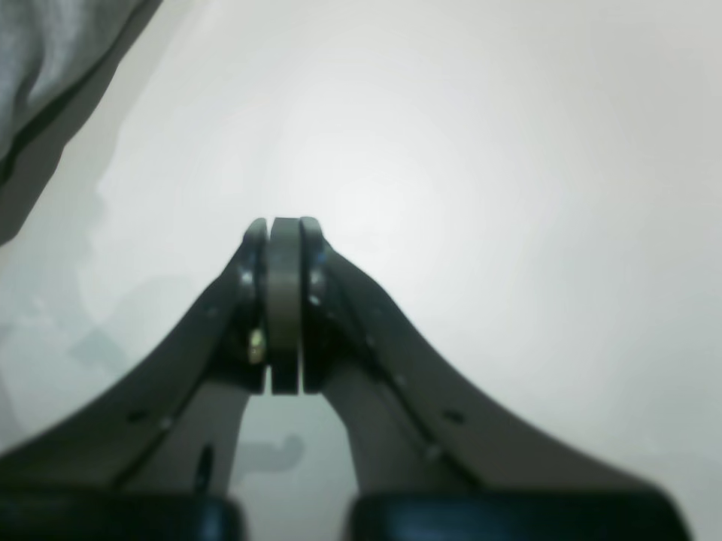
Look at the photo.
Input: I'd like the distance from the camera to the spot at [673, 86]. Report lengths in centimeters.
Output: Maybe 19.3 cm.
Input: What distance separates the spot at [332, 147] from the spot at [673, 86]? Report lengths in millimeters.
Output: Around 151 mm.
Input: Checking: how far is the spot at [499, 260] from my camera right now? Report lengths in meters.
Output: The camera is 0.183 m from the spot at [499, 260].
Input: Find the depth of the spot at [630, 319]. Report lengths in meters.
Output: Estimated at 0.184 m.
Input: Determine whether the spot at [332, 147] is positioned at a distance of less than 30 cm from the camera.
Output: Yep.
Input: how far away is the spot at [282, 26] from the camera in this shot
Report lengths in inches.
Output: It's 7.3 in away.
